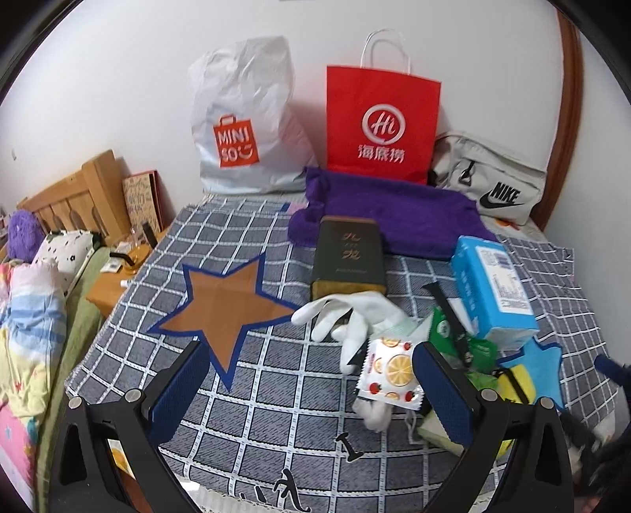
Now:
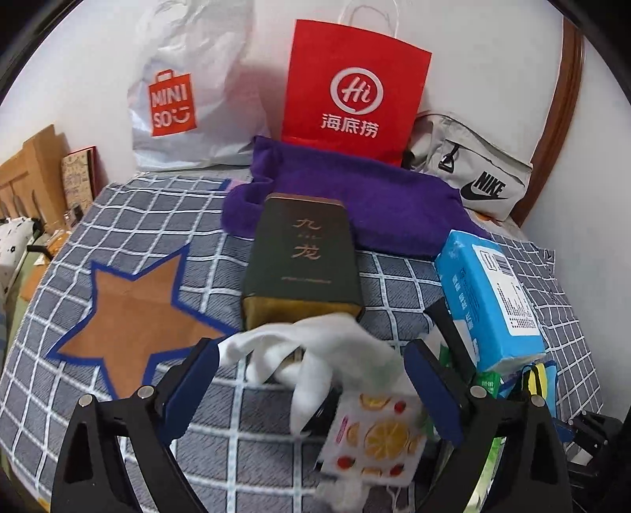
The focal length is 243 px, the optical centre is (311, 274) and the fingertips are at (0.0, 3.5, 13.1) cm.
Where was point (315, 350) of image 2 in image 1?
[357, 308]
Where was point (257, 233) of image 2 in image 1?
[318, 244]
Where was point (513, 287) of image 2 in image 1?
[509, 278]
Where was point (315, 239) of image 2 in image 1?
[357, 246]
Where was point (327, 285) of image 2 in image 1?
[364, 273]
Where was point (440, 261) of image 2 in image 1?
[454, 261]
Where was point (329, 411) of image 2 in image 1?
[364, 351]
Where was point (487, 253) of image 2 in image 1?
[488, 252]
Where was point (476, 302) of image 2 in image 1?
[475, 288]
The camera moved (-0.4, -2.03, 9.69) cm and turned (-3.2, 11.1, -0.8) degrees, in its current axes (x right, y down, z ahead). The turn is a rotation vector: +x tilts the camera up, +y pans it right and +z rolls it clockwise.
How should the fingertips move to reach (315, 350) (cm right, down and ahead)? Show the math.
Match in image 1: (357, 308)
Lens distortion: small
With the camera's turn undone = (357, 308) rotated by (3.2, -11.1, 0.8) degrees = (309, 294)
Disparity in y = 294 - 350 = -56 px
Pixels from centre = 294 - 274 = 20 px
Depth = (focal length * move down - pixels from centre * move ahead) / disparity = (243 * (-2.03) - 20 * 9.69) / (-56) = (-493.29 - 193.8) / (-56) = -687.09 / (-56) = 12.3 cm
Right of the camera ≈ 0.2 cm
Down from the camera ≈ 4.0 cm
From the fingertips = (right, down, depth) - fingertips = (0.2, 4.0, 12.3) - (0.0, 3.5, 13.1) = (0.2, 0.5, -0.8) cm
Would closing now pinch that exact spot? yes
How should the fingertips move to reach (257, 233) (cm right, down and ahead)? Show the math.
Match in image 1: (318, 244)
Lens distortion: too large to triangulate
Depth ≈ 17.9 cm
Right of the camera = (x - centre x) * depth / focal length = (257 - 311) * 17.9 / 243 = -4.0 cm
Down from the camera = (y - centre y) * depth / focal length = (233 - 274) * 17.9 / 243 = -3.0 cm
From the fingertips = (right, down, depth) - fingertips = (-4.0, -3.0, 17.9) - (0.0, 3.5, 13.1) = (-4.0, -6.5, 4.8) cm
Would closing now pinch that exact spot? no
